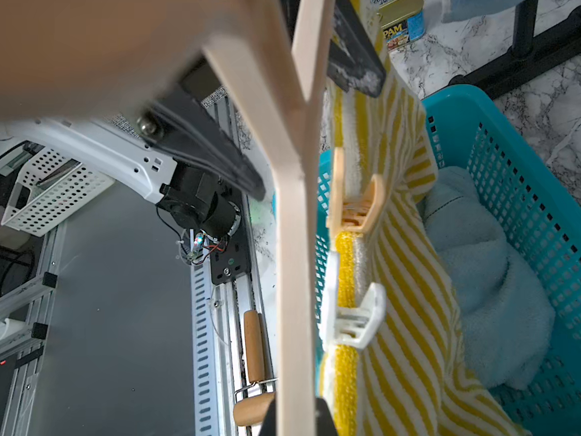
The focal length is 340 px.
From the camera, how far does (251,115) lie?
7.1cm

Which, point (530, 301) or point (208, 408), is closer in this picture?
point (530, 301)

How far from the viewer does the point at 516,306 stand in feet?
1.040

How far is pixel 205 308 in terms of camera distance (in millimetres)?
539

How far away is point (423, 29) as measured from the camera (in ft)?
1.856

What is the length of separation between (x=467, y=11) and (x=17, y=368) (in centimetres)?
93.7

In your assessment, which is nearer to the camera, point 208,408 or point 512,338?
point 512,338

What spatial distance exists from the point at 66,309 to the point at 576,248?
0.840m

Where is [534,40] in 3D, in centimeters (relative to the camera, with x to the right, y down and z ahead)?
(31.5, -21.2, 43.2)

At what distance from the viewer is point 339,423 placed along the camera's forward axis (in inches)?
5.06

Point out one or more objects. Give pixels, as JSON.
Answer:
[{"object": "hanger", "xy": [11, 16]}]

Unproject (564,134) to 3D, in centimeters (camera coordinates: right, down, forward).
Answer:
(33.5, -9.4, 40.4)

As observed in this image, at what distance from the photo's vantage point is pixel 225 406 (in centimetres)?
45.1

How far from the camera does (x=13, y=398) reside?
66.0 cm

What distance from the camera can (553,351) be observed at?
31.7 centimetres

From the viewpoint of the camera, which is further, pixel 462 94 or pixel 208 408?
pixel 208 408

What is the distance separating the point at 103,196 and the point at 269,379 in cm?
63.0

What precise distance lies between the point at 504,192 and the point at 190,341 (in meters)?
0.469
